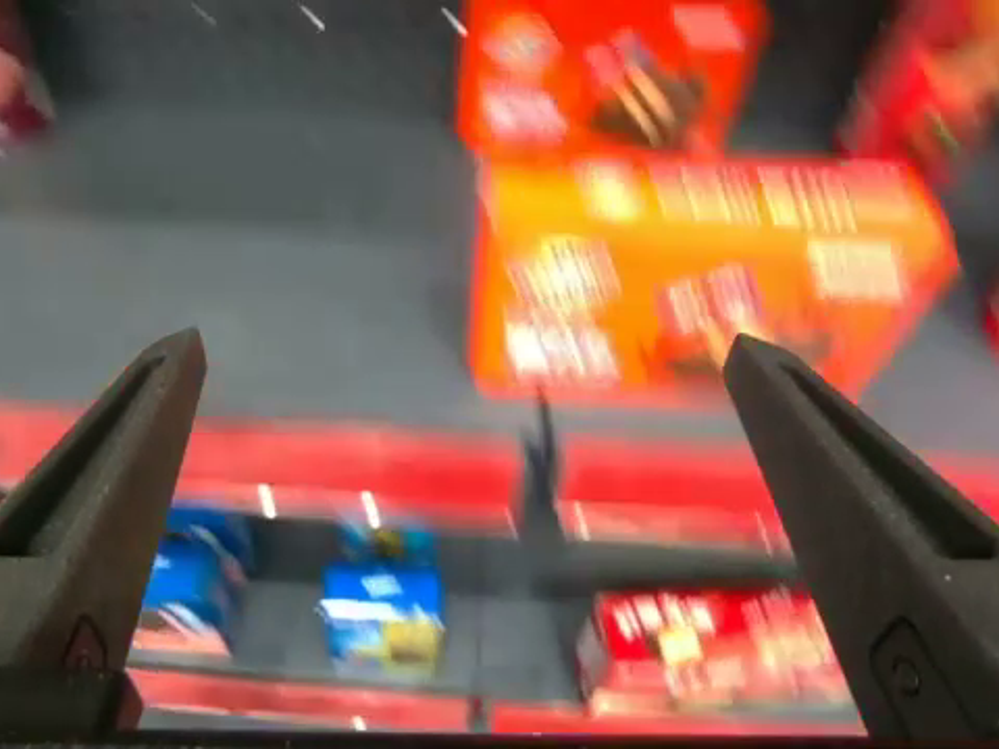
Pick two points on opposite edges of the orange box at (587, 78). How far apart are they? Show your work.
Real size ≈ 19.5 cm
Opposite edges: (460, 78), (748, 78)
Size in the image = 748 - 460 = 288 px
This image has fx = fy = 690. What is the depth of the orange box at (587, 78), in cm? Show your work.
Depth = focal length * real size / size in the image = 690 * 19.5 / 288 = 46.7 cm
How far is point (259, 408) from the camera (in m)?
0.33
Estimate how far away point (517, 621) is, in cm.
62.9
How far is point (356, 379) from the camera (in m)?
0.34
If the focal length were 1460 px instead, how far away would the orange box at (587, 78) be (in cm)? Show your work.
Depth = focal length * real size / size in the image = 1460 * 19.5 / 288 = 98.9 cm
